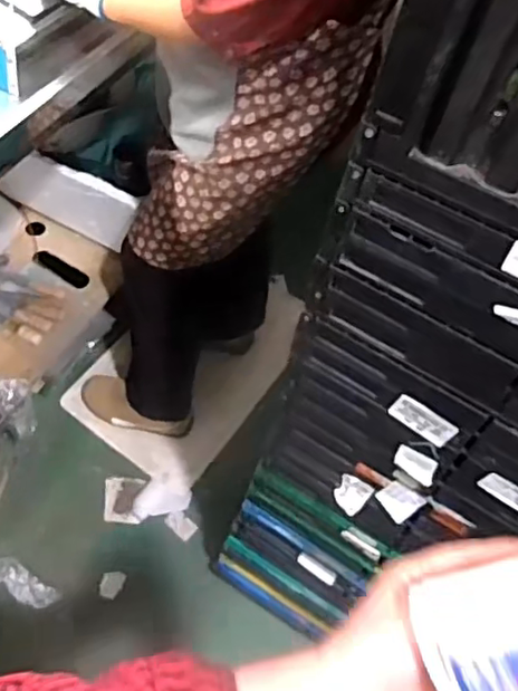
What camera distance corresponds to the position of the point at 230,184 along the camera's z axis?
0.99 metres

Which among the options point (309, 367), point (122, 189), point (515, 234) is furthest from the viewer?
point (122, 189)

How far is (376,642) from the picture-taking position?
0.40 m

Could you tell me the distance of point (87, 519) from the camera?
1387 mm

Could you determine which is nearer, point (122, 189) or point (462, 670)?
point (462, 670)

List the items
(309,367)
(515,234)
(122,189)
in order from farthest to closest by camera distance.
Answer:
(122,189)
(309,367)
(515,234)

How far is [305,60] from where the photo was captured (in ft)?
2.78

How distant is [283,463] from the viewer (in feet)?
3.10

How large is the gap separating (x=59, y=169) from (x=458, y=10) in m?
1.04

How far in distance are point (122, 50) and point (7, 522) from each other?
3.117 feet

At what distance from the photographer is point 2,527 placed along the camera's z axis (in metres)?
1.36

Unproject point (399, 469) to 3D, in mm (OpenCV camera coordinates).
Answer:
(150, 134, 813)

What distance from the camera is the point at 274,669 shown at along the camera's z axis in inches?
15.63

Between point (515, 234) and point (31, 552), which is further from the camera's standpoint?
point (31, 552)

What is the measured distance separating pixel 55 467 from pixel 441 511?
874 millimetres

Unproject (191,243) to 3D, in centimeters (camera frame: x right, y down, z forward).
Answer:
(-11.5, -17.0, 110.2)

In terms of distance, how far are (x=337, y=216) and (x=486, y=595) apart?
1.069 ft

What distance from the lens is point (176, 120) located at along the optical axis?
3.282ft

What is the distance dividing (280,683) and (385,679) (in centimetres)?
5.5

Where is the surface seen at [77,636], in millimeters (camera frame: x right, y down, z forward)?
(-343, 533, 1281)

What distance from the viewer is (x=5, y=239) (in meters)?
1.40

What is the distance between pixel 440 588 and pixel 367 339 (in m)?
0.32
